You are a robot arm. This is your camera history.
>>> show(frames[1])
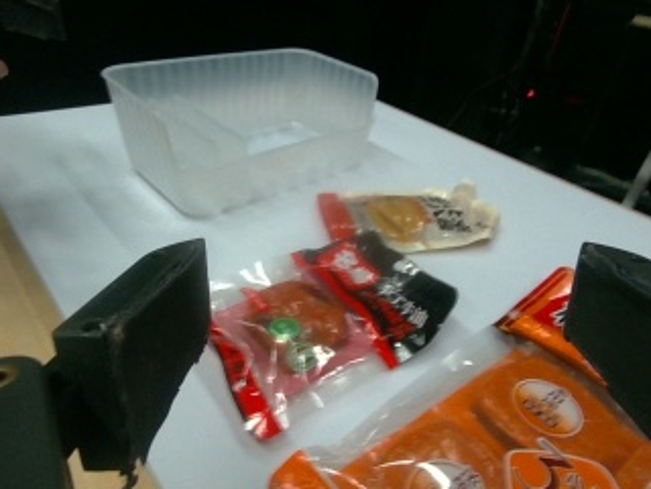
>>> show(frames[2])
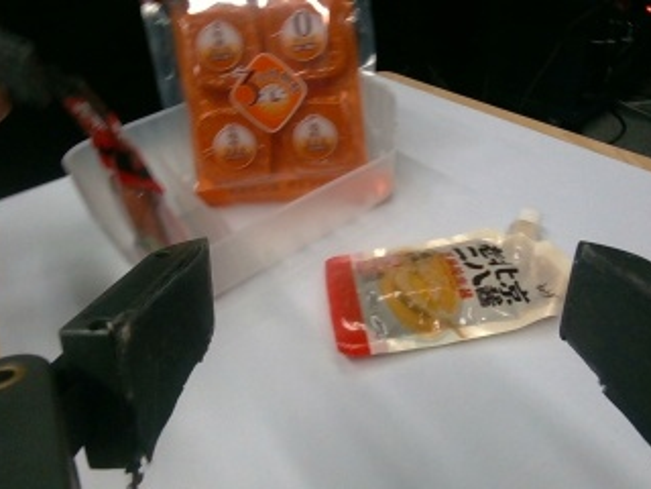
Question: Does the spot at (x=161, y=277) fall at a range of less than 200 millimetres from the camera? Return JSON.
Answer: {"estimate": true}

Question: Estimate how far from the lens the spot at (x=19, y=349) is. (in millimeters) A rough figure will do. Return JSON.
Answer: {"estimate_mm": 321}

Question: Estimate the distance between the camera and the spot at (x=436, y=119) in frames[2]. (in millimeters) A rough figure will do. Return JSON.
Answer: {"estimate_mm": 495}

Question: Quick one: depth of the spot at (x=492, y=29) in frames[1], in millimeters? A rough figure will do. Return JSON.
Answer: {"estimate_mm": 1464}

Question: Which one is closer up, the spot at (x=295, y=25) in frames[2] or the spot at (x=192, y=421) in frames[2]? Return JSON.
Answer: {"estimate": "spot at (x=192, y=421) in frames[2]"}

